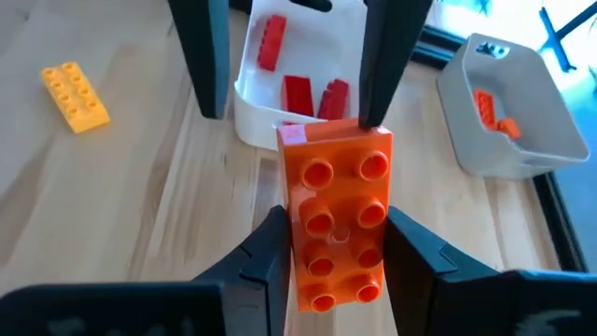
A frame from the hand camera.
### the orange-yellow block at (334, 154) broader than 1 cm
Answer yes or no.
yes

### How long is the orange-yellow block at (334, 154) in actual size? Give it in centimetres. Number only.
6.3

